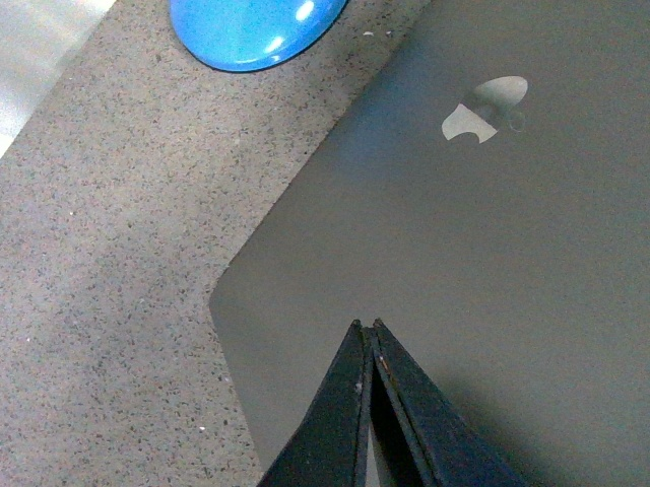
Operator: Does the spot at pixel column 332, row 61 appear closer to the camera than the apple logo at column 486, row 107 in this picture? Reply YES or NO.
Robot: NO
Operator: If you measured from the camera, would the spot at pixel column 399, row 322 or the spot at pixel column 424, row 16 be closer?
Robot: The spot at pixel column 399, row 322
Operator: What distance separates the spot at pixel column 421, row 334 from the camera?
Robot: Roughly 199 mm
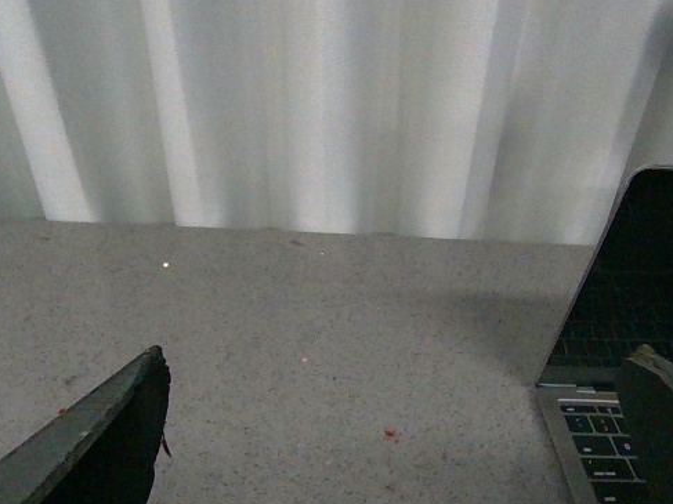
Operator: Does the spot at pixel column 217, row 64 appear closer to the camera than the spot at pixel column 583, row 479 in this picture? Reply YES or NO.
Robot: NO
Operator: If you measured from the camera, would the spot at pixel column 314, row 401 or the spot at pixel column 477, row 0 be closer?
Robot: The spot at pixel column 314, row 401
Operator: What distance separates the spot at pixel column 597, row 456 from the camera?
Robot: Roughly 382 mm
